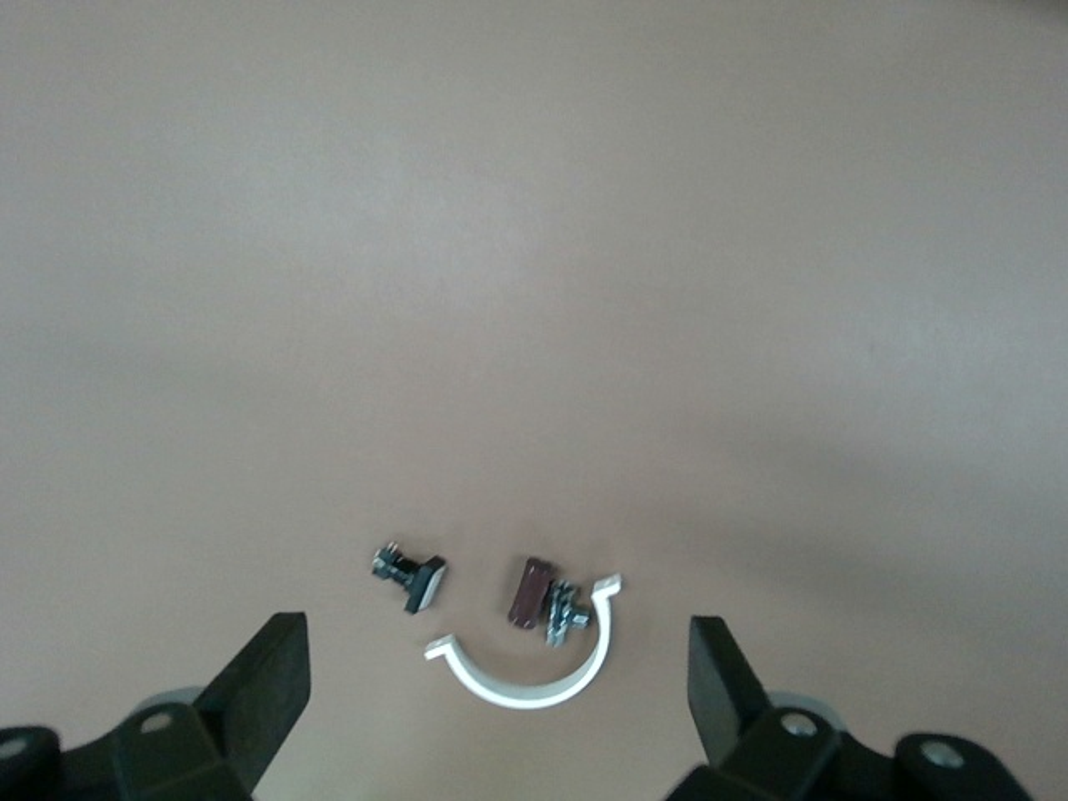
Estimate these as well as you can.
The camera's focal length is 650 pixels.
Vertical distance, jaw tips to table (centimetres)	43.4
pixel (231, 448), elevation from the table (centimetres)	0.0
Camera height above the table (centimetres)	58.6
